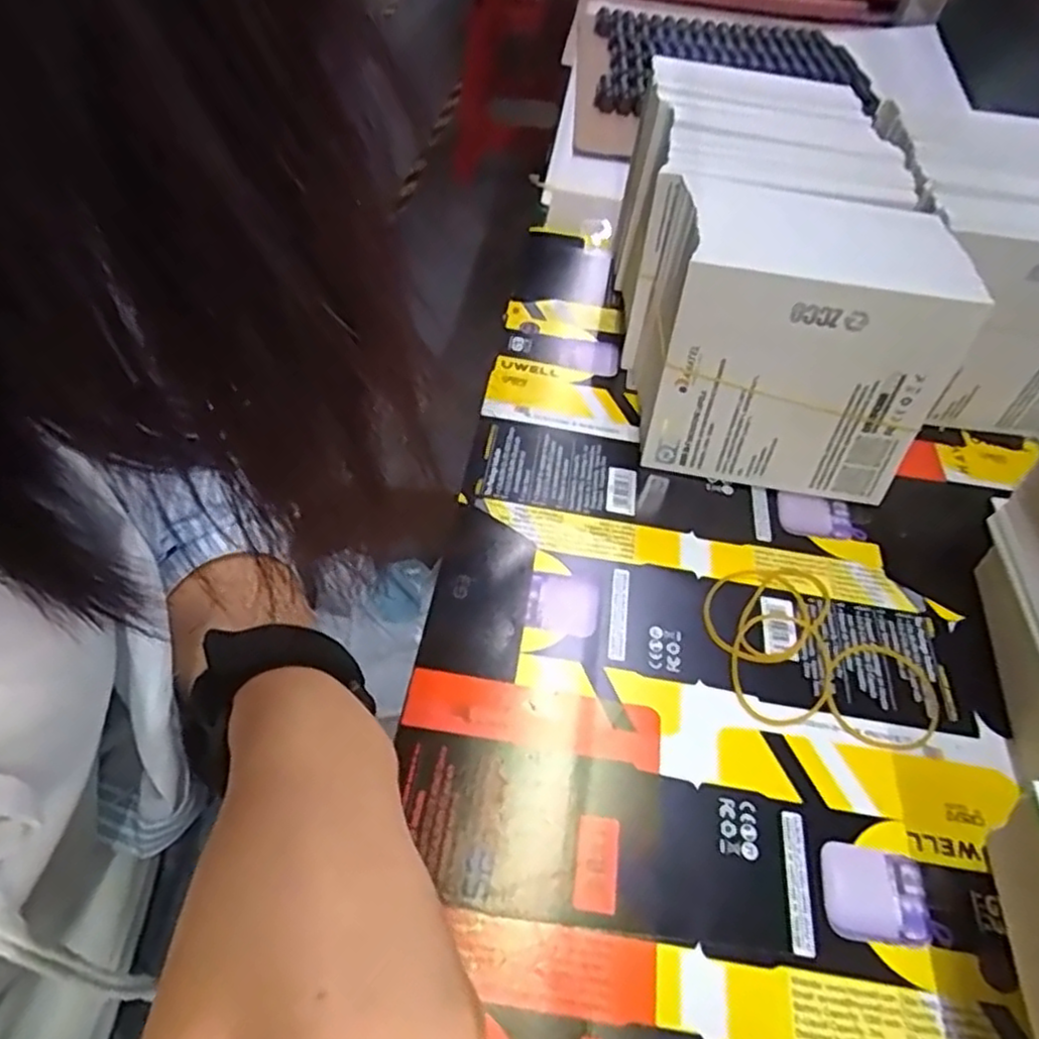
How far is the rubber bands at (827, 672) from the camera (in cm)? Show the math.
Edge pixels: (716, 580), (914, 751)
Actual span ~ 11.2 cm
Span in pixels = sqrt((914 - 716)**2 + (751 - 580)**2) = 262 px
Focal length ~ 720 px
Distance from the camera = focal length * actual span / span in pixels = 720 * 11.2 / 262 = 30.8 cm
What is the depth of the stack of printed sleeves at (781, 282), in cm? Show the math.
Edge pixels: (806, 80), (806, 496)
Actual span ~ 23.1 cm
Span in pixels = 496 - 80 = 416 px
Distance from the camera = focal length * actual span / span in pixels = 720 * 23.1 / 416 = 40.0 cm
